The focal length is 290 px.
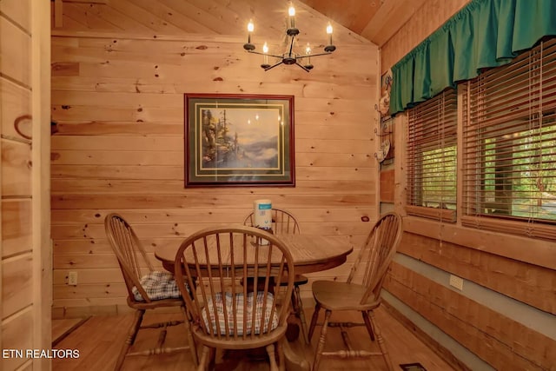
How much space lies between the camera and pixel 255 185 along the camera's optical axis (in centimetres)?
282

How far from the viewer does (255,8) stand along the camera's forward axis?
111 inches

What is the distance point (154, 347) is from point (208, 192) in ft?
4.28

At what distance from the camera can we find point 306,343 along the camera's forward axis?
205cm

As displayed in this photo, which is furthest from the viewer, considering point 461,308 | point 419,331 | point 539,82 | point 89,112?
point 89,112

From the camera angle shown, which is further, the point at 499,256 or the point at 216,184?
the point at 216,184

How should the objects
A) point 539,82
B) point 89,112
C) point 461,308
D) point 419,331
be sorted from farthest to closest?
point 89,112 > point 419,331 > point 461,308 > point 539,82

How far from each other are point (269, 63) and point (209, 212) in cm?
151

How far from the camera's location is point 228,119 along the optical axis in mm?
2785

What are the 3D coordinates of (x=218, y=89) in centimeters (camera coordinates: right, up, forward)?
(-56, 91, 279)

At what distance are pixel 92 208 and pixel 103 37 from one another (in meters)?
1.57

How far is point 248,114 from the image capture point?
280cm

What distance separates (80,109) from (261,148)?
66.6 inches

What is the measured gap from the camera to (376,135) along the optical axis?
293cm

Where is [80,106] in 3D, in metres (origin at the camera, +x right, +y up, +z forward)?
(-1.81, 0.72, 2.69)

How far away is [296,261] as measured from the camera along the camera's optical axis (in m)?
1.46

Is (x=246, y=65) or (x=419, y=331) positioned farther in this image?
(x=246, y=65)

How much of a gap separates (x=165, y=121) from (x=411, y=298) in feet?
8.64

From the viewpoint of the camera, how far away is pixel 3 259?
69 centimetres

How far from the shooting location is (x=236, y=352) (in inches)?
77.0

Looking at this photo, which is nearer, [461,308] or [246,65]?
[461,308]

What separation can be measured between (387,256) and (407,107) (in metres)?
1.41

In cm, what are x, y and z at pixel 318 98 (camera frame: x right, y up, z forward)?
(39, 85, 287)
